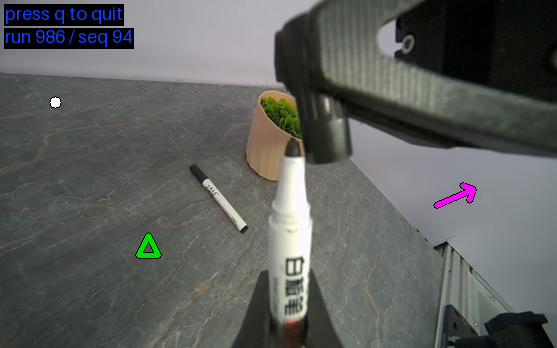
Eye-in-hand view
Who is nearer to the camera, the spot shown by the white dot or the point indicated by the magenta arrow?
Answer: spot shown by the white dot
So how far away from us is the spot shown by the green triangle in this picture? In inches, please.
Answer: 9.5
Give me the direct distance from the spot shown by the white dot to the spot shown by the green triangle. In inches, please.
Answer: 10.5
